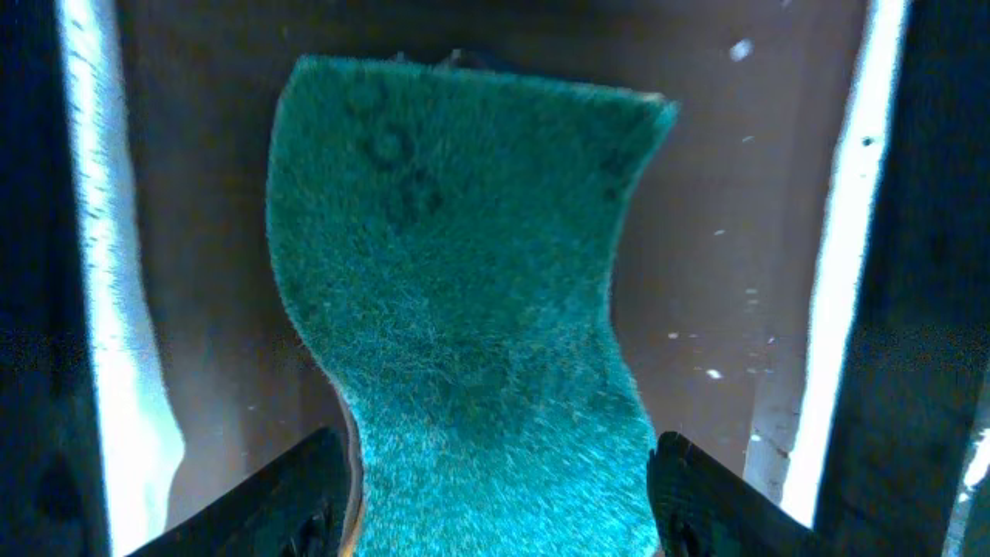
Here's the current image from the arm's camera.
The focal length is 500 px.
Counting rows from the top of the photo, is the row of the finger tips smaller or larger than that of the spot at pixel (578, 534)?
smaller
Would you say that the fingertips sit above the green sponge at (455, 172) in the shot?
no
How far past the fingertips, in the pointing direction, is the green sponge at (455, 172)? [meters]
0.016 m
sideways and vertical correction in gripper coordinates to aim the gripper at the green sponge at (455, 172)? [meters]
0.007 m to the left, 0.050 m up
